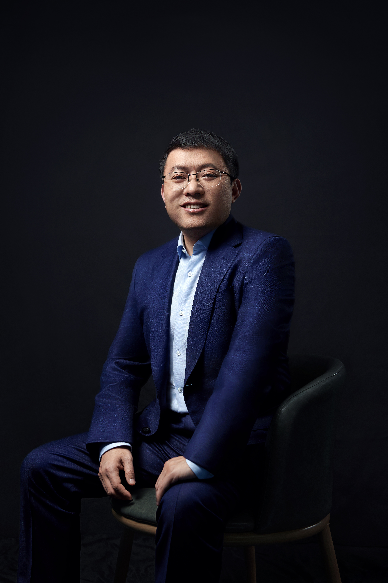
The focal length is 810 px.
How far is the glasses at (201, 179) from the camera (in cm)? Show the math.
Opposite edges: (163, 180), (230, 175)
Actual span: about 15.3 cm
Apparent span = sqrt((230 - 163)^2 + (180 - 175)^2) = 67 px
Depth = focal length * actual span / apparent span = 810 * 15.3 / 67 = 185.0 cm
